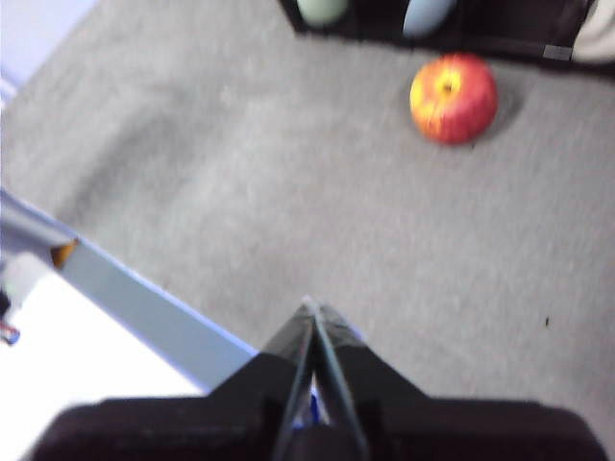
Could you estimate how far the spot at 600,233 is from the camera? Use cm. 32.2
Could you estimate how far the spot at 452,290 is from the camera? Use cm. 34.4
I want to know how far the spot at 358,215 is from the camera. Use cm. 40.4
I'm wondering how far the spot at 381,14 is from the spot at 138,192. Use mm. 351
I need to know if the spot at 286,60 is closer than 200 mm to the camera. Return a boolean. False
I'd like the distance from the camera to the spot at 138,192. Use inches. 20.8
